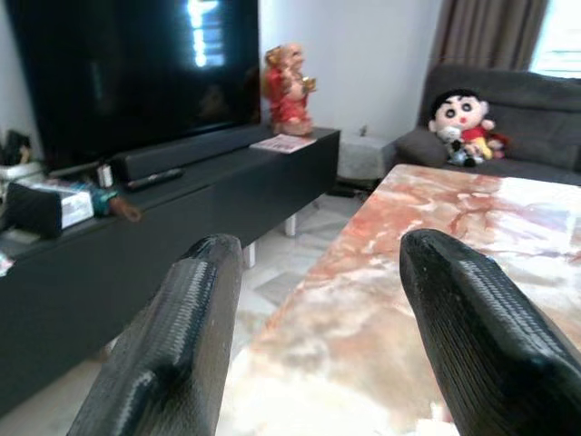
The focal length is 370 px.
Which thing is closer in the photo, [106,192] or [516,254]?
[516,254]

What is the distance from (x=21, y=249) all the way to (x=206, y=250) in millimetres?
872

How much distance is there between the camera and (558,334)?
58mm

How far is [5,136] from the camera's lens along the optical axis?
97.8 cm

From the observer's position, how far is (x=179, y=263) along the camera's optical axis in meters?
0.07

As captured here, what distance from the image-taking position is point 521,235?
1.654ft

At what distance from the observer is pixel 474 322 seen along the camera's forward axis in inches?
2.49

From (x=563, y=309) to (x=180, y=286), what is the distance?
1.347 feet

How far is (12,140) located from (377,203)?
98.3 cm

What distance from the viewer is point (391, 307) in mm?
353

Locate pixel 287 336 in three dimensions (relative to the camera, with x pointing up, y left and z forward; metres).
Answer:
(-0.103, 0.006, 0.313)

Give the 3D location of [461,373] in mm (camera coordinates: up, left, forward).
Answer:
(-29, -31, 68)

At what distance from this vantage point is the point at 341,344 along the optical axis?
12.06 inches

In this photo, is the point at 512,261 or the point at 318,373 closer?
the point at 318,373

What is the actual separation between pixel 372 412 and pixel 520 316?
219 millimetres

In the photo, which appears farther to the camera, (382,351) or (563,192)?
(563,192)

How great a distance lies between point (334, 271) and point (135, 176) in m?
0.86

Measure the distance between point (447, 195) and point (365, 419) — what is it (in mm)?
486

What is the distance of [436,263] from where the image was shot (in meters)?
0.08

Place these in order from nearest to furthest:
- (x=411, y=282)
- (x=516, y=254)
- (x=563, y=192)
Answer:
(x=411, y=282) < (x=516, y=254) < (x=563, y=192)

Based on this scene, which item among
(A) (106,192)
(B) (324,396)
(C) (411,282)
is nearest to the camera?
(C) (411,282)

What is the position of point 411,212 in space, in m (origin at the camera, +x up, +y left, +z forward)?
(0.004, -0.181, 0.571)

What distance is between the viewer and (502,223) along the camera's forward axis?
53.8cm
